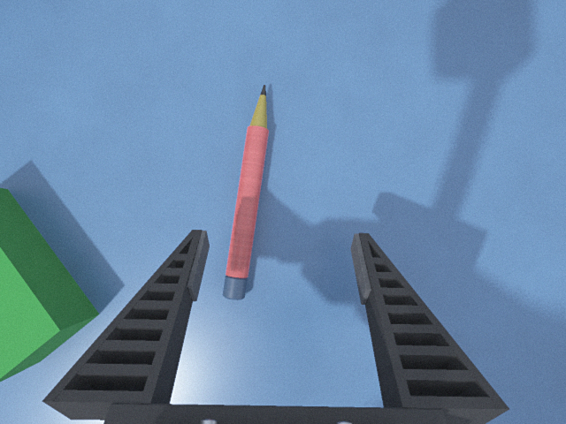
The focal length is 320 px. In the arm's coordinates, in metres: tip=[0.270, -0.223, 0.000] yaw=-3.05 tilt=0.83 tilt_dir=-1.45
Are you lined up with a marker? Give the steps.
Marker: at (247, 203)
Where the gripper would land if lowered vertically: (282, 238)
Gap right in the picture ≈ -0.019 m
Gap up in the picture ≈ 0.019 m
Picture right, in the arm's axes = (cos(yaw), sin(yaw)) = (cos(-3.05), sin(-3.05)) = (-0.996, -0.091)
Picture up, in the arm's axes = (-sin(yaw), cos(yaw)) = (0.091, -0.996)
Move = gap right × picture right + gap up × picture up = -0.019 × (-0.996, -0.091) + 0.019 × (0.091, -0.996) = (0.021, -0.017) m
New position = tip + move = (0.270, -0.223) + (0.021, -0.017) = (0.291, -0.240) m
Length of the move = √(0.021² + (-0.017)²) = 0.027 m
Lined up (within 0.02 m)? 0.027 ≥ 0.02, so no
